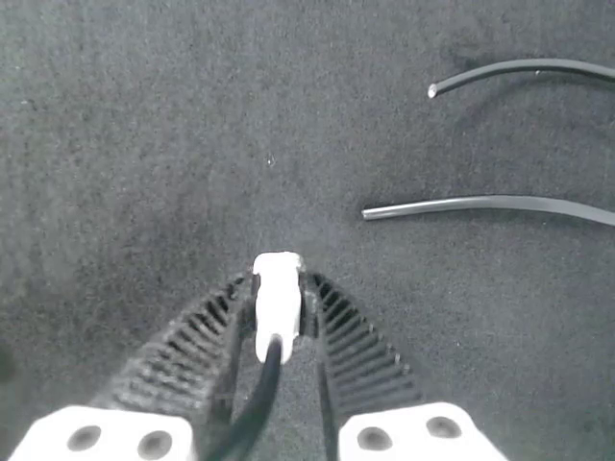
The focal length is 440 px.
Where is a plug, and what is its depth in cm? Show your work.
Position in the image: (277, 311)
Endpoints: (256, 306), (300, 308)
Apparent size = √((300 - 256)² + (308 - 306)²) = 44 px
Physical size ≈ 1.2 cm
Depth = focal length × physical size / apparent size = 440 × 1.2 / 44 = 12.0 cm
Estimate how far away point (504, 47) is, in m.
0.164
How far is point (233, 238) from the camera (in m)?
0.179
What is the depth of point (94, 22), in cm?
17.1
